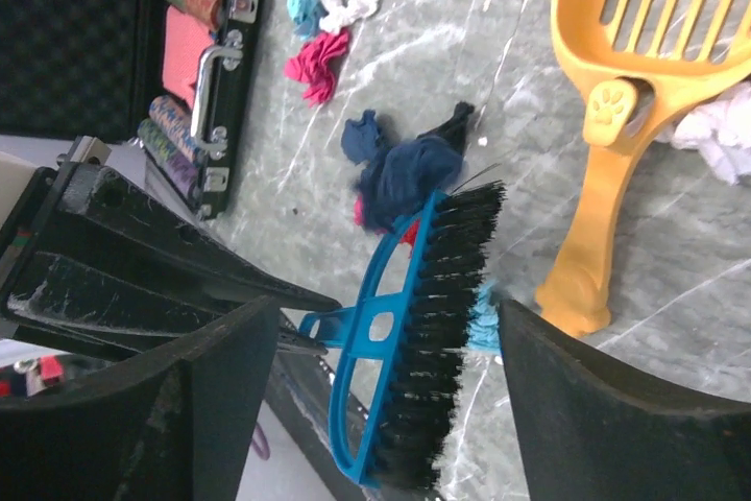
**Question:** Would the hand remain short of the orange slotted scoop following a 20 centimetres forward move along its axis? Return a boolean.
**Answer:** false

**Question:** Does reaching the blue hand brush mean moving the hand left or right?
**Answer:** right

**Question:** How far is the blue hand brush from me, looking through this camera? No need to be exact.
**Answer:** roughly 15 centimetres

**Question:** what's the side-to-side gap from the fingers to the orange slotted scoop
No need to be exact.
**Answer:** right by 12 centimetres

